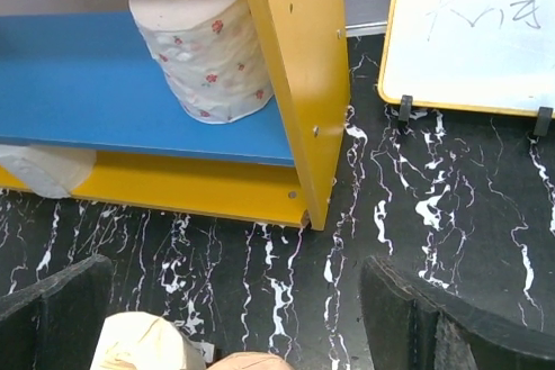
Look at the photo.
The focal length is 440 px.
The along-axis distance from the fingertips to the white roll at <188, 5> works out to 25 cm.
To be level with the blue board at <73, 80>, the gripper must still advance 36 cm.
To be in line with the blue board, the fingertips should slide 20 cm to the left.
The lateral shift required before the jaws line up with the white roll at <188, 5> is 4 cm to the left.
